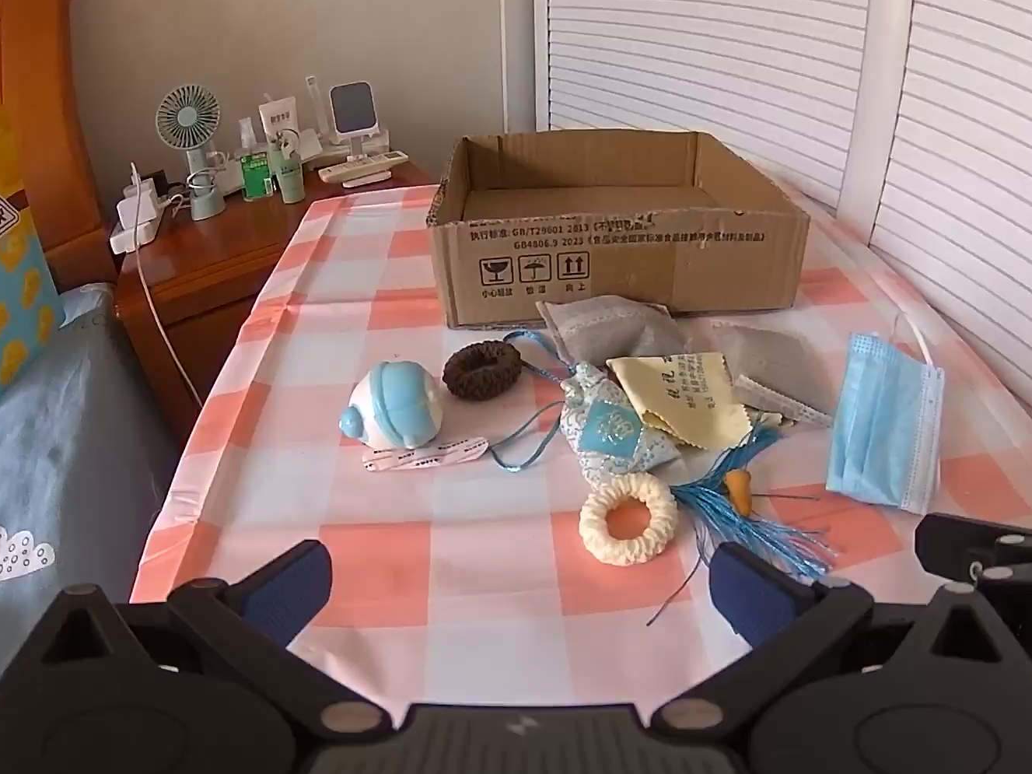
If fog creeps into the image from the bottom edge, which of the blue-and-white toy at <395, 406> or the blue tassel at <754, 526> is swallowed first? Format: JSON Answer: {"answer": "the blue tassel"}
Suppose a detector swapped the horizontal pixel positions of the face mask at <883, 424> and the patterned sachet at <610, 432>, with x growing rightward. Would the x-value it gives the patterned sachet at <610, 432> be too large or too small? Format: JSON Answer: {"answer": "too large"}
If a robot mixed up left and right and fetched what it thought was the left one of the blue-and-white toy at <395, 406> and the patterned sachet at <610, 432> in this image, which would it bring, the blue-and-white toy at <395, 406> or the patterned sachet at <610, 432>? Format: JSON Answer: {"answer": "the patterned sachet"}
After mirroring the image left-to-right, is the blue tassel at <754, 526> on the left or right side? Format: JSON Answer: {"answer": "left"}
